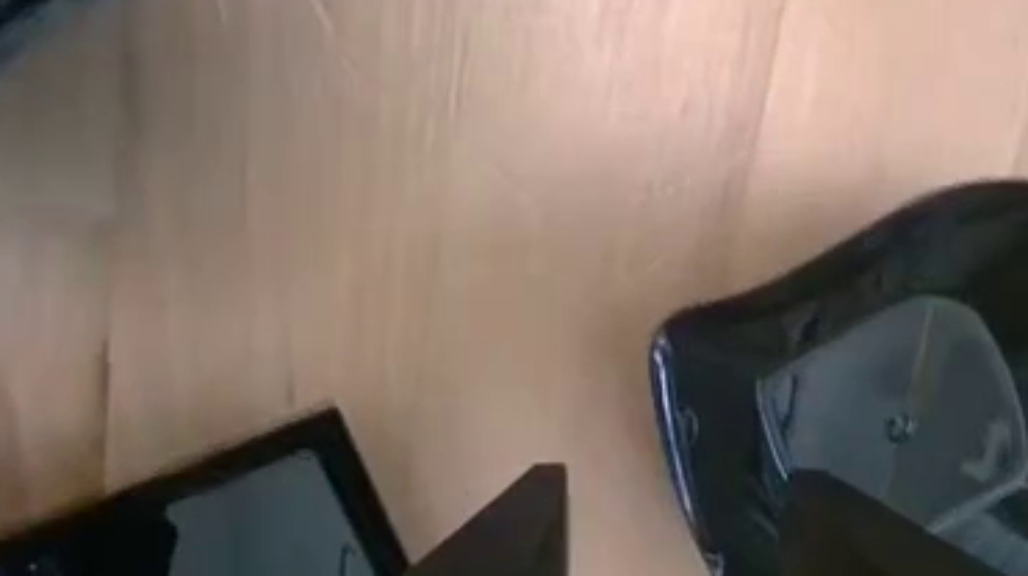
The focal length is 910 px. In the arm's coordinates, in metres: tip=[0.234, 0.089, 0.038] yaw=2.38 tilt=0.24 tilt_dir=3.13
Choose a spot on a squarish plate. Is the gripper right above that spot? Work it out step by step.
Squarish plate: pixel (170, 566)
Spot straight below the gripper: (609, 416)
Error right in the picture ≈ -0.071 m
Error up in the picture ≈ -0.018 m
Picture right, in the arm's axes = (cos(yaw), sin(yaw)) = (cos(2.38), sin(2.38)) = (-0.724, 0.690)
Picture up, in the arm's axes = (-sin(yaw), cos(yaw)) = (-0.690, -0.724)
Move = error right × picture right + error up × picture up = -0.071 × (-0.724, 0.690) + (-0.018) × (-0.690, -0.724) = (0.064, -0.036) m
Goal = tip + move = (0.234, 0.089) + (0.064, -0.036) = (0.298, 0.053) m
Length of the move = √(0.064² + (-0.036)²) = 0.073 m
Lined up (within 0.02 m)? 0.073 ≥ 0.02, so no
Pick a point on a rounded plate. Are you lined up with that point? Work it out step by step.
Rounded plate: pixel (965, 402)
Spot straight below the gripper: (609, 416)
Error right in the picture ≈ 0.061 m
Error up in the picture ≈ 0.003 m
Picture right, in the arm's axes = (cos(yaw), sin(yaw)) = (cos(2.38), sin(2.38)) = (-0.724, 0.690)
Picture up, in the arm's axes = (-sin(yaw), cos(yaw)) = (-0.690, -0.724)
Move = error right × picture right + error up × picture up = 0.061 × (-0.724, 0.690) + 0.003 × (-0.690, -0.724) = (-0.046, 0.040) m
Goal = tip + move = (0.234, 0.089) + (-0.046, 0.040) = (0.188, 0.129) m
Length of the move = √((-0.046)² + 0.040²) = 0.061 m
Lined up (within 0.02 m)? 0.061 ≥ 0.02, so no
